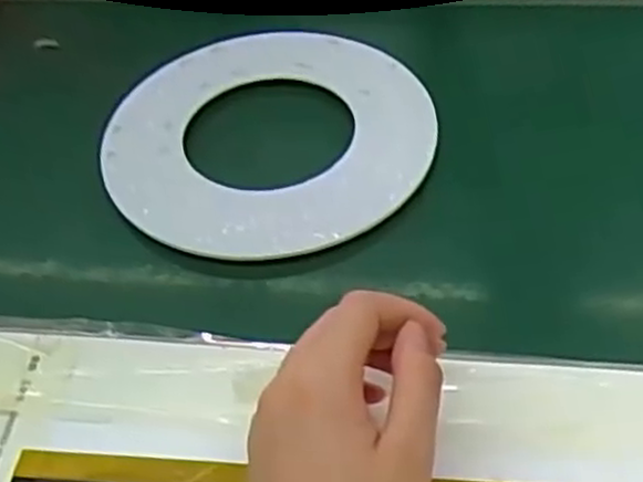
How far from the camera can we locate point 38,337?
1.346 ft

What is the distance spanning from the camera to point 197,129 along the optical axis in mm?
512

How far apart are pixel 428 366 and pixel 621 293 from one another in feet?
0.983

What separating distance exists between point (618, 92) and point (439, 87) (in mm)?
119

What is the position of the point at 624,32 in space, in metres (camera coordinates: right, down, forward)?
(0.199, -0.137, 0.556)

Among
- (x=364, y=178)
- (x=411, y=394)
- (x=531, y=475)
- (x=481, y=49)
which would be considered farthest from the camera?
(x=481, y=49)

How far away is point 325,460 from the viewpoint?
28.6 cm

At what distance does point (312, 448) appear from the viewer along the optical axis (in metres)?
0.287

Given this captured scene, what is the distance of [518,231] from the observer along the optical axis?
569 mm

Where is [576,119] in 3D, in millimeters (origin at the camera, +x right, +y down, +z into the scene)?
(170, -81, 567)

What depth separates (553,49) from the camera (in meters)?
0.562

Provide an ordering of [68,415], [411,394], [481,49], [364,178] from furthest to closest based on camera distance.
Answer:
[481,49] > [364,178] > [68,415] > [411,394]

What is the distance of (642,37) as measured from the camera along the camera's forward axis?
0.555 metres

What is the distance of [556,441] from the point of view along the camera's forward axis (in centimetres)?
35.6

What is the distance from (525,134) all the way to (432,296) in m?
0.125

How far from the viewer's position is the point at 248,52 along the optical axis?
0.552 m

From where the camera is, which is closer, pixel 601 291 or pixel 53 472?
pixel 53 472

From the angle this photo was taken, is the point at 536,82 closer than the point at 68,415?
No

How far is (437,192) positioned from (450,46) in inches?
3.77

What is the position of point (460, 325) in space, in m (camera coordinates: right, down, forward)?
(0.092, 0.056, 0.560)

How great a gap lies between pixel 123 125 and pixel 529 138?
0.863ft

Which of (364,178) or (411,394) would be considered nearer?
(411,394)

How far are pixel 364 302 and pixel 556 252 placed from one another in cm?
28.6
